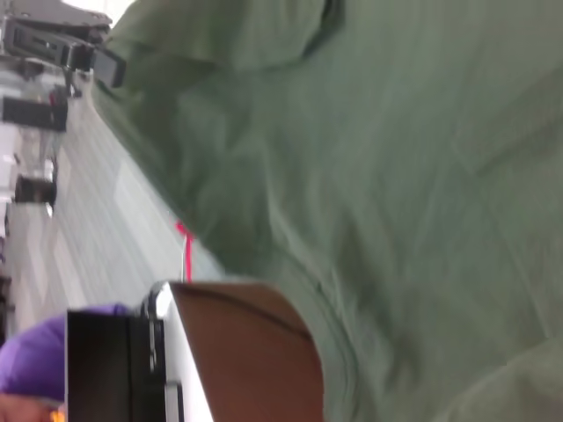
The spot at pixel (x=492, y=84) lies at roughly 0.24 m from the camera.
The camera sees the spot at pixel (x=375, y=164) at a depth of 0.30 m.
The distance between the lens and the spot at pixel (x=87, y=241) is 1.55 m.
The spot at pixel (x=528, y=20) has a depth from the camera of 0.23 m.
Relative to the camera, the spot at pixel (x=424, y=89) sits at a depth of 0.27 m.
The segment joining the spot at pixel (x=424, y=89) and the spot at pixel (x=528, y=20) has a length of 0.06 m.
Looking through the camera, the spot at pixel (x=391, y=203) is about 0.29 m away.
